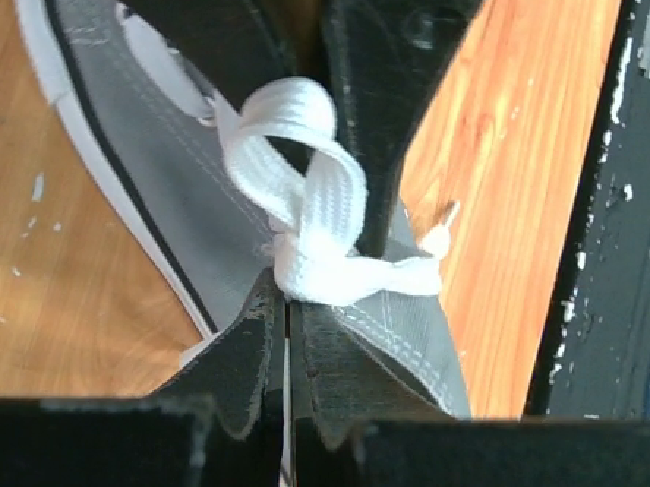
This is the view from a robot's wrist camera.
**Please tell me the depth of pixel <398, 38> as seen from the camera. No need to be exact. Write numbers in words.**
eight centimetres

**Which is closer: pixel <97, 183>, pixel <540, 62>?**
pixel <97, 183>

**Order pixel <312, 258> and pixel <587, 307> by distance to the camera: which is closest?**
pixel <312, 258>

**how far pixel <97, 183> from pixel <292, 35>
No need to be exact. Write numbers in words.**
thirteen centimetres

**Depth-wise, pixel <614, 255> or pixel <292, 35>: which comes first?**
pixel <292, 35>

